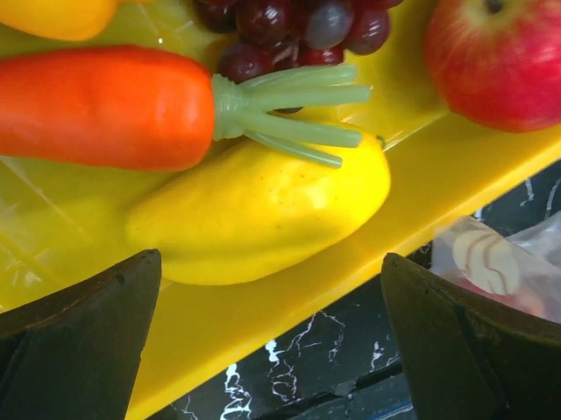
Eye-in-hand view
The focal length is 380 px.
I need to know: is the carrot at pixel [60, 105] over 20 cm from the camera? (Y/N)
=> N
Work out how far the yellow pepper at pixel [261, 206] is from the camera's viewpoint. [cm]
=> The depth is 14.8 cm.
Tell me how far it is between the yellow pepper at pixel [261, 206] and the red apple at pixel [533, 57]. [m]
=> Roughly 0.112 m in a straight line.
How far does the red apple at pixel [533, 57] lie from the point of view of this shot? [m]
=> Approximately 0.136 m.
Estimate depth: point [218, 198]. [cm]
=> Estimated at 14.9 cm.
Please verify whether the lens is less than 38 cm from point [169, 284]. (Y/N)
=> Y
